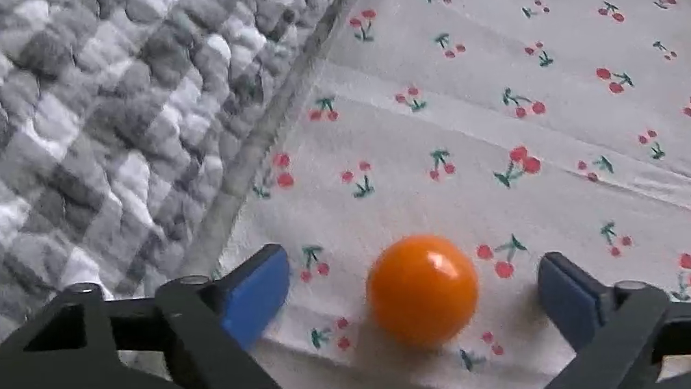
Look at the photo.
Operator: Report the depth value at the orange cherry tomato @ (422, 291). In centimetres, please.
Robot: Somewhere near 12.9 cm.
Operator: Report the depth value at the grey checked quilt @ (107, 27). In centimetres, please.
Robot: Somewhere near 14.2 cm.
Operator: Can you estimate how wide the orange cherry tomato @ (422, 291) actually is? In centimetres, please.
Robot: Something like 3.1 cm.
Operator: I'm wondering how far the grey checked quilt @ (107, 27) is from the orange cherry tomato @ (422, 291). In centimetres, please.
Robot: They're about 12.7 cm apart.
